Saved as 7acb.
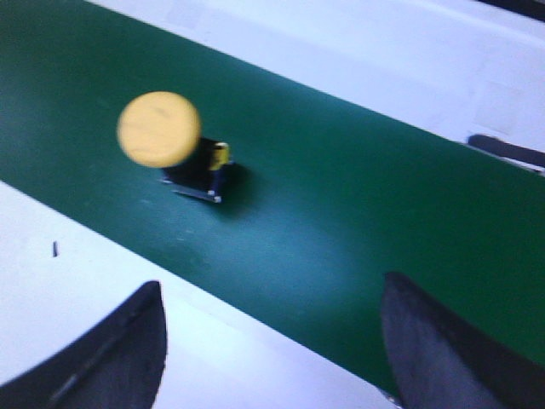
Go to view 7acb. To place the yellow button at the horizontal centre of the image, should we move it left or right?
Right.
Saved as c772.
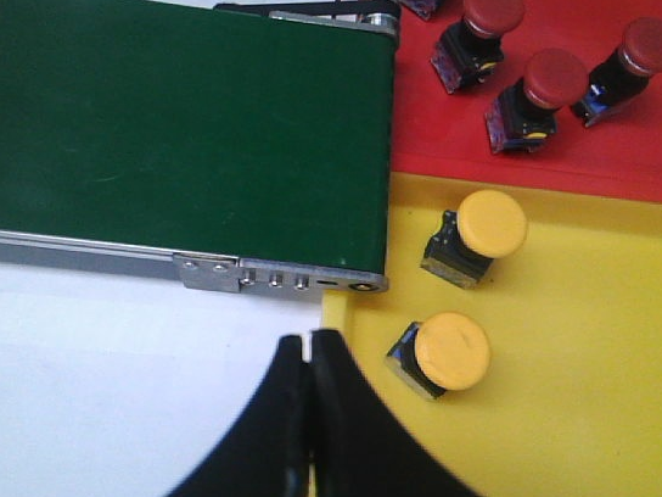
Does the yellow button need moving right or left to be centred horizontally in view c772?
Left.
